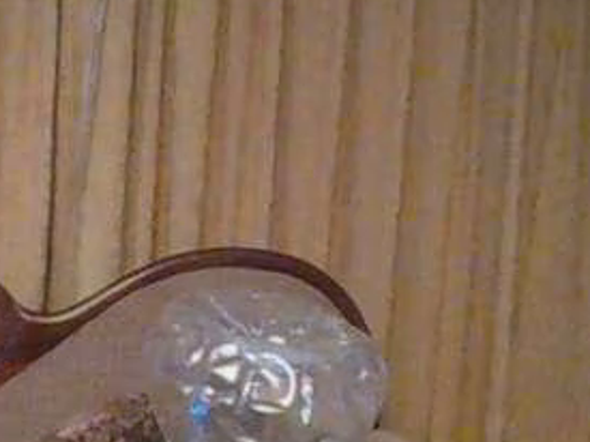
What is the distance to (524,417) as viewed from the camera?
2.44 meters

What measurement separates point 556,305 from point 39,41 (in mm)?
1602

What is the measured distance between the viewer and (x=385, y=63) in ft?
7.79

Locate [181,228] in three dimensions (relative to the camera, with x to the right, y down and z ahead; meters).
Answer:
(-0.306, 0.021, 2.228)

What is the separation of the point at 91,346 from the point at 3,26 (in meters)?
0.96

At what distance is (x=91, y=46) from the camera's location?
217.4 cm

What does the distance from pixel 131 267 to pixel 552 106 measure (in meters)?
1.27

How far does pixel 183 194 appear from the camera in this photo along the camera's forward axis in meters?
2.23

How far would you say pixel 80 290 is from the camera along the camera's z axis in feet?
7.04

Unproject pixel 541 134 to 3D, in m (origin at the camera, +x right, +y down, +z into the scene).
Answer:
(0.687, -0.242, 2.469)

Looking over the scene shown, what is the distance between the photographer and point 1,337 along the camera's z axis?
5.385 ft

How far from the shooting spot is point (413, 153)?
2.39 meters

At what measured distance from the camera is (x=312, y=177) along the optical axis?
91.63 inches

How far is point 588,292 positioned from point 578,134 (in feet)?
1.49

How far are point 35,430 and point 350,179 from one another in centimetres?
115.3

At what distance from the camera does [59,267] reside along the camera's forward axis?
2.15 meters

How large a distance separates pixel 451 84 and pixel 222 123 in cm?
65.5

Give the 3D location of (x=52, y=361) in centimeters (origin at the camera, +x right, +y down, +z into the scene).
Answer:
(-48.6, 28.2, 162.9)
